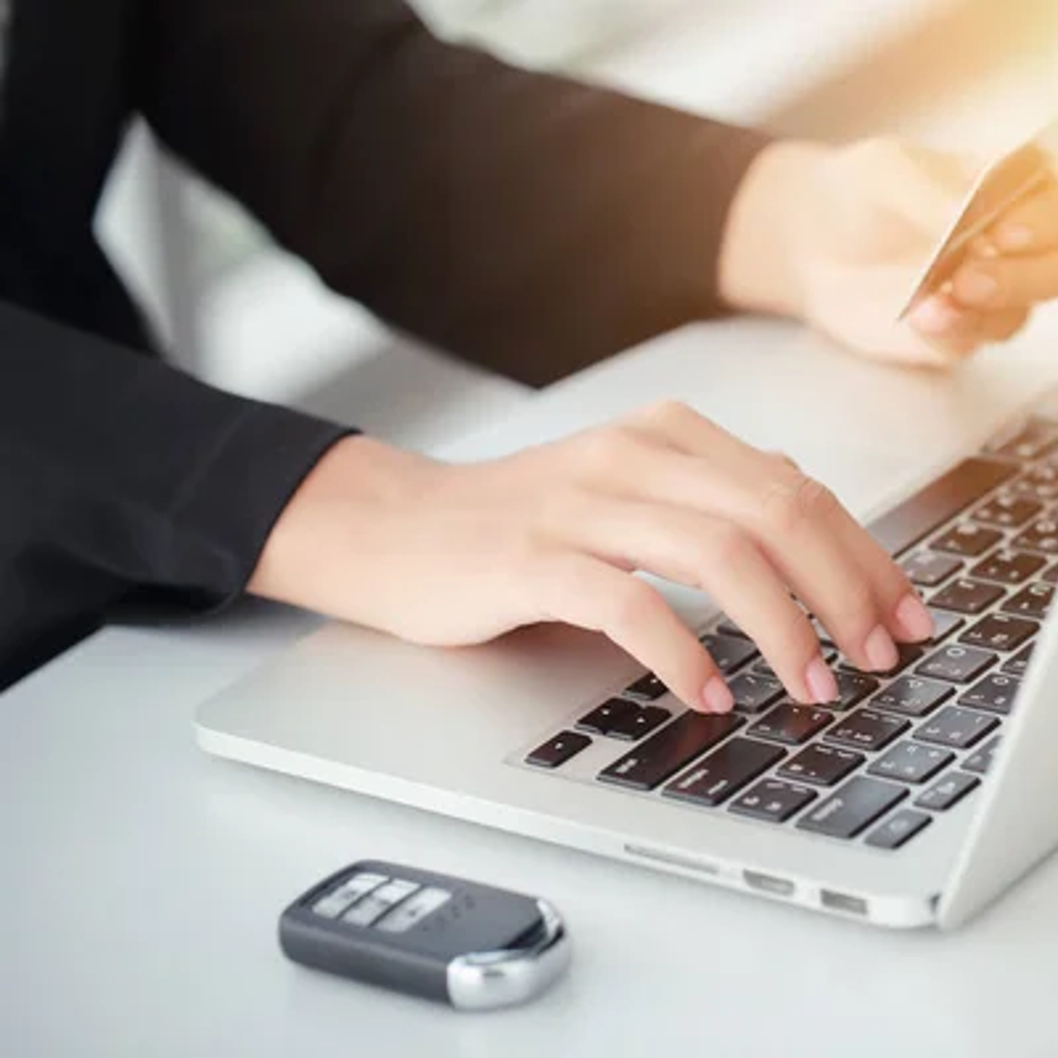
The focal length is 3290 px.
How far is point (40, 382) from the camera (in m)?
1.018
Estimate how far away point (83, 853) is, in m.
0.852
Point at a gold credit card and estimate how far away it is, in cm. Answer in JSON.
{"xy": [1001, 194], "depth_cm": 99.6}
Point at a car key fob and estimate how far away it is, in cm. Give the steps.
Position in the image: (427, 935)
Edge pixels: (281, 913), (569, 958)
Size in the image = sqrt((569 - 281)**2 + (958 - 913)**2) = 291 px
Physical size ~ 6.9 cm
Distance = focal length * physical size / size in the image = 3290 * 6.9 / 291 = 78.0 cm
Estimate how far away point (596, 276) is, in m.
1.251
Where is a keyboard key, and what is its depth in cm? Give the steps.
Position in the image: (670, 749)
Edge pixels: (604, 781), (739, 718)
Size in the image = sqrt((739 - 604)**2 + (781 - 718)**2) = 149 px
Physical size ~ 3.9 cm
Distance = focal length * physical size / size in the image = 3290 * 3.9 / 149 = 86.1 cm
